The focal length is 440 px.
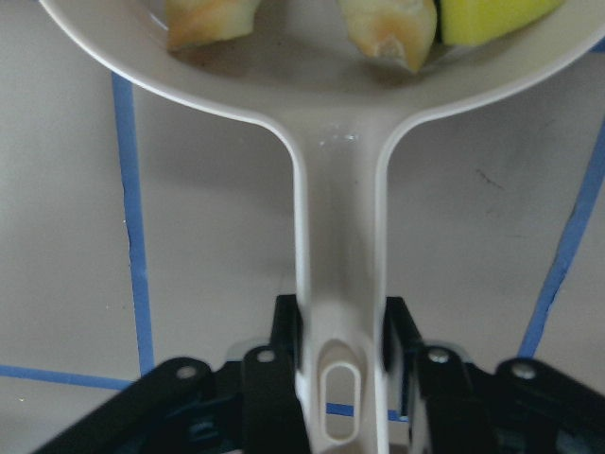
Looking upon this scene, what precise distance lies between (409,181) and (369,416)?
11.8 centimetres

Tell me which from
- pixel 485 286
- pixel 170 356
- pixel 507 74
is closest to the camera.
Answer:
pixel 507 74

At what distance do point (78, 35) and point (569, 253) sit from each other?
0.803 feet

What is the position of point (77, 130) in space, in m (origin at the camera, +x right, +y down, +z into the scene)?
(-0.118, -0.049, 0.224)

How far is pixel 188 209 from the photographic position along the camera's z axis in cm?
23.4

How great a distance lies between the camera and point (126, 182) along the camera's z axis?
0.761ft

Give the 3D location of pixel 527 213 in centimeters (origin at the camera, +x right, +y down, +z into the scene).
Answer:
(11.4, -0.7, 22.6)

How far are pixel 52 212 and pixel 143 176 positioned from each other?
60mm

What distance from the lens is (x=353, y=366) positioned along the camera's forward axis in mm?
148

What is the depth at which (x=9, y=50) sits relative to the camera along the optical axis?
0.21m

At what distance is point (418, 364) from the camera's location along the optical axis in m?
0.10

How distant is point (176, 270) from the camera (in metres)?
0.25

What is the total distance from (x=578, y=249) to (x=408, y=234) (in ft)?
0.30

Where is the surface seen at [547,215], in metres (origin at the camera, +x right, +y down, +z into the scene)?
(0.125, -0.006, 0.226)

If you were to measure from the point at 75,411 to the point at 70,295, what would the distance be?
93mm

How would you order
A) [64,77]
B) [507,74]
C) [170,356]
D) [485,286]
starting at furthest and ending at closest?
[170,356] > [485,286] > [64,77] > [507,74]

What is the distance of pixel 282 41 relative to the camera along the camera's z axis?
7.09 inches

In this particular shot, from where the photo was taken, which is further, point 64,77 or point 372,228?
point 64,77

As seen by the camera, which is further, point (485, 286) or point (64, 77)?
point (485, 286)

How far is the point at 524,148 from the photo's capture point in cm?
21.5

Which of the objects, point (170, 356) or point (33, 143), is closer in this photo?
point (33, 143)

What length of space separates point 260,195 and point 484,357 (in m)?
0.16

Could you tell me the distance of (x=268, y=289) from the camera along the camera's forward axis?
24.8cm
